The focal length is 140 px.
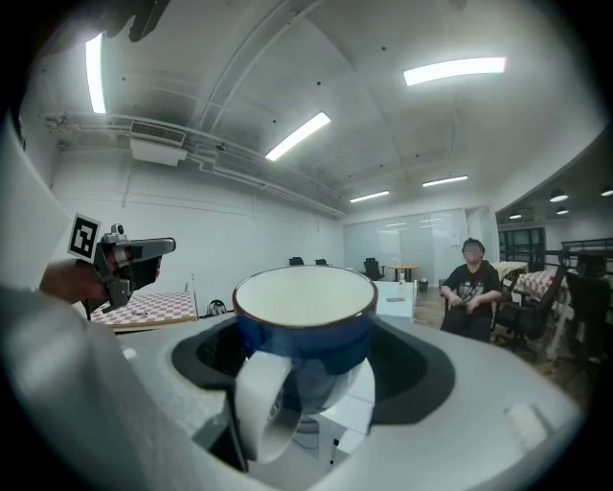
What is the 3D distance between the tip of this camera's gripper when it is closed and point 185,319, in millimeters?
1390

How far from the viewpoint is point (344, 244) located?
20.686ft

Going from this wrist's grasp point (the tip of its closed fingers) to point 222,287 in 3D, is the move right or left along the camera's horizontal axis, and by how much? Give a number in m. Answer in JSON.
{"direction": "left", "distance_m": 1.803}

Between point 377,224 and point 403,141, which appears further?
point 377,224

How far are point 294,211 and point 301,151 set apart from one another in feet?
6.018

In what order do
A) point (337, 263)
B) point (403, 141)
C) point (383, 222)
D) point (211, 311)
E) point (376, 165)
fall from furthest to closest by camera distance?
point (337, 263), point (383, 222), point (376, 165), point (403, 141), point (211, 311)

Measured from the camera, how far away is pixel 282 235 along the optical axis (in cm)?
415.1

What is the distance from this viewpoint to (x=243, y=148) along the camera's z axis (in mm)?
2138

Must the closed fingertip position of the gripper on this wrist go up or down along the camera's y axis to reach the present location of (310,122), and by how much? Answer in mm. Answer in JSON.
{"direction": "up", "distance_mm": 1625}

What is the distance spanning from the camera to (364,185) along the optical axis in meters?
5.265

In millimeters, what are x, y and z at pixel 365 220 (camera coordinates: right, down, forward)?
(2444, -952, 5629)

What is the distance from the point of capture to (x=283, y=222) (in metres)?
4.238

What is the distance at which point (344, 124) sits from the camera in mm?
2476

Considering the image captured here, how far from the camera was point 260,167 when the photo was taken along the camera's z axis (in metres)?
3.343

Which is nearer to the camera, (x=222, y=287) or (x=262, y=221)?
(x=222, y=287)

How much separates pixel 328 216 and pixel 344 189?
1285 millimetres

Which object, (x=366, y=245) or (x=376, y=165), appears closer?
(x=376, y=165)

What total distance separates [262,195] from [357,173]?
10.456 ft

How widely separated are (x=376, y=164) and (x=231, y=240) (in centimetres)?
463.1

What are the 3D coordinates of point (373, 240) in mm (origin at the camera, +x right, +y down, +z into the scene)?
(2659, -124, 5400)

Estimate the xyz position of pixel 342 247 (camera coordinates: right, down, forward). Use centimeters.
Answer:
(166.6, 20.5, 642.9)

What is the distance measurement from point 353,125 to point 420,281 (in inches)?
181.50

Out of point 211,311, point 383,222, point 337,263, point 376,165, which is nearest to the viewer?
point 211,311

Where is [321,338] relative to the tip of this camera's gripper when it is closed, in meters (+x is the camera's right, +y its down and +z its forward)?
(0.016, -0.002, -0.036)

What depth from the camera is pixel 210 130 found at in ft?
6.932

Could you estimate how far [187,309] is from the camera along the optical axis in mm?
1076

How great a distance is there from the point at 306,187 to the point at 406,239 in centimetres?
395.4
